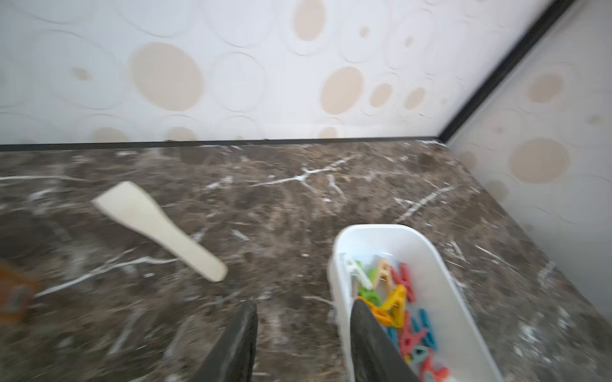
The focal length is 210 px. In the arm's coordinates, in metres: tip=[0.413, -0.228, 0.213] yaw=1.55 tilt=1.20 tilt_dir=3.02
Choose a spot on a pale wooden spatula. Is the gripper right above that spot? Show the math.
Pale wooden spatula: pixel (159, 228)
Where the gripper would land: (260, 358)
Error right in the picture: about -0.159 m
Error up in the picture: about 0.136 m
Picture right, in the arm's axes = (cos(yaw), sin(yaw)) = (cos(1.55), sin(1.55)) = (0.021, 1.000)
Picture up, in the arm's axes = (-sin(yaw), cos(yaw)) = (-1.000, 0.021)
Move = error right * picture right + error up * picture up = -0.159 * (0.021, 1.000) + 0.136 * (-1.000, 0.021) = (-0.139, -0.156) m
New position = tip + move = (0.413, -0.228) + (-0.139, -0.156) = (0.274, -0.384) m
Distance to move = sqrt((-0.139)^2 + (-0.156)^2) = 0.209 m
Lined up (within 0.02 m)? 0.209 >= 0.02, so no
